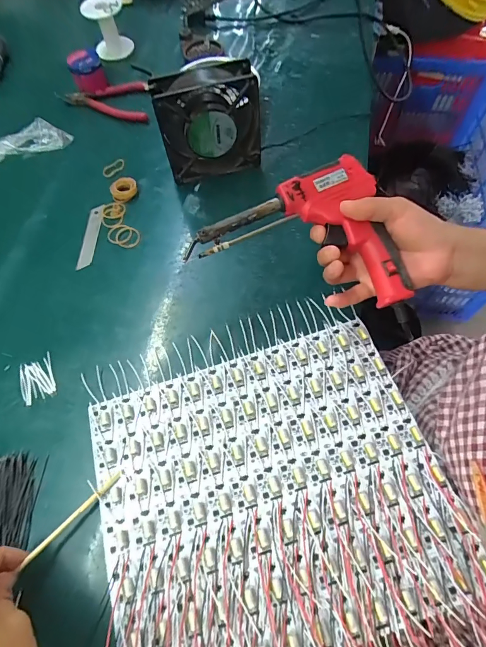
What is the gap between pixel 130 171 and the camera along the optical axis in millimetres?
524

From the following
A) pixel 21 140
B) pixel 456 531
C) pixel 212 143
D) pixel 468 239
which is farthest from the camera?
pixel 21 140

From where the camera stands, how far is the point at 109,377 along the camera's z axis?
0.385 meters

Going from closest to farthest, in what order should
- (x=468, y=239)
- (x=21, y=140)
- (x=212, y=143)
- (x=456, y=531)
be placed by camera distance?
1. (x=456, y=531)
2. (x=468, y=239)
3. (x=212, y=143)
4. (x=21, y=140)

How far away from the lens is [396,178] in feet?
4.363

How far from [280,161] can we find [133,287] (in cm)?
27.3

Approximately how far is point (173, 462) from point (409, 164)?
133.0 centimetres

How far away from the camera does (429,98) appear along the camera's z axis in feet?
3.709

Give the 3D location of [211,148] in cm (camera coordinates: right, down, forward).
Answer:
(-3.9, -22.0, 46.8)

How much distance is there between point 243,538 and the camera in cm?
30.8

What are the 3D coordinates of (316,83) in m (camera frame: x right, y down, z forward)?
(0.115, -0.376, 0.584)

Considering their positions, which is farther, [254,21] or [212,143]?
[254,21]

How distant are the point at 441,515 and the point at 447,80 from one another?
1.259m

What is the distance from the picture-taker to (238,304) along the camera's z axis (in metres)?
0.416

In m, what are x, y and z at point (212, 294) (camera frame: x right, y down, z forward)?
(-0.035, -0.033, 0.421)

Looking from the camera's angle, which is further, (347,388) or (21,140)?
(21,140)

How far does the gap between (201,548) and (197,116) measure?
445 mm

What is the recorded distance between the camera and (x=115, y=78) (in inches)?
25.10

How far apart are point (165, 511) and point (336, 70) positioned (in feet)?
2.211

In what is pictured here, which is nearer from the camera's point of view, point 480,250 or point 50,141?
point 480,250

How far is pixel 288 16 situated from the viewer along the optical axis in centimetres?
65.0

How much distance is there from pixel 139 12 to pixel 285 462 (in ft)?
2.675

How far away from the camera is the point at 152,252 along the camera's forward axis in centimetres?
45.9
